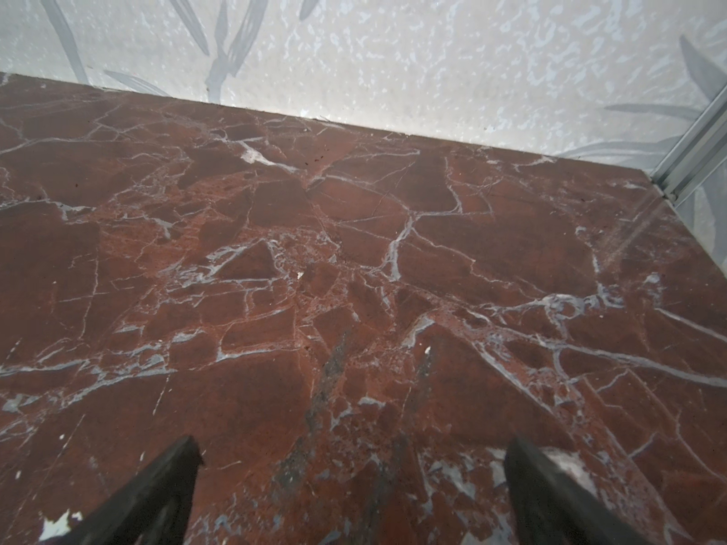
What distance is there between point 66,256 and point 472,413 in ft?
0.969

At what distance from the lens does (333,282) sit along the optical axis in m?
0.225

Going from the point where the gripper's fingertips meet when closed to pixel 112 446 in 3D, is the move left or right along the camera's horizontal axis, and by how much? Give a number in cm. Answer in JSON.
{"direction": "left", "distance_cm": 11.8}

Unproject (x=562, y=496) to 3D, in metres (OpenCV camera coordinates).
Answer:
(0.044, 0.047, 0.071)

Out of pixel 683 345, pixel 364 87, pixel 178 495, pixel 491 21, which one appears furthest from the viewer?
pixel 364 87

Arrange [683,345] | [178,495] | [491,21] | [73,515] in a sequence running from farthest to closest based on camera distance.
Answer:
[491,21]
[683,345]
[73,515]
[178,495]

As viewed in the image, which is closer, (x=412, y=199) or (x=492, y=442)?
(x=492, y=442)

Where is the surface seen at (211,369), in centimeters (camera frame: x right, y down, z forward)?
(-8.9, 5.3, 17.5)

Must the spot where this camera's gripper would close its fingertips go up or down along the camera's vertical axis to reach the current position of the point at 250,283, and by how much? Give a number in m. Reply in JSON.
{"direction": "up", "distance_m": 0.044}

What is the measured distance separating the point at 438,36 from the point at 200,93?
1.060 ft

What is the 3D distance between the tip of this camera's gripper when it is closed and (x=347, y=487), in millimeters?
70

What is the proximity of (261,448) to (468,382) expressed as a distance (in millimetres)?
121

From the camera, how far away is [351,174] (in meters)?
0.316

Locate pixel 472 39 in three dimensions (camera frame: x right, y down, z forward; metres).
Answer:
(0.120, -0.242, 0.349)

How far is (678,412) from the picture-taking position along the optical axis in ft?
0.627

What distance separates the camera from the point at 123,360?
17.2 cm

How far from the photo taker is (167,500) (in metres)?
0.075

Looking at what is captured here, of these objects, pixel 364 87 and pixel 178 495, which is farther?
pixel 364 87

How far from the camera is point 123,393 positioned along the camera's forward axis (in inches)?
6.33

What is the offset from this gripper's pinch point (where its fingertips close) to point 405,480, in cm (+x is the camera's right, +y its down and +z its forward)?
(2.6, 4.5, 5.8)

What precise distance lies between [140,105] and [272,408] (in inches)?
16.04

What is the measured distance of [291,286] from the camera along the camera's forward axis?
218mm

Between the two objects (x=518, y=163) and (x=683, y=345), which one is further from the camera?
(x=518, y=163)

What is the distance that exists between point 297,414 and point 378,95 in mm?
372

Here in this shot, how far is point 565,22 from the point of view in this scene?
331 millimetres

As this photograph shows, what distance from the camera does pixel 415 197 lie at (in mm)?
302

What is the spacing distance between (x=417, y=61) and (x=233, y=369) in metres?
0.374
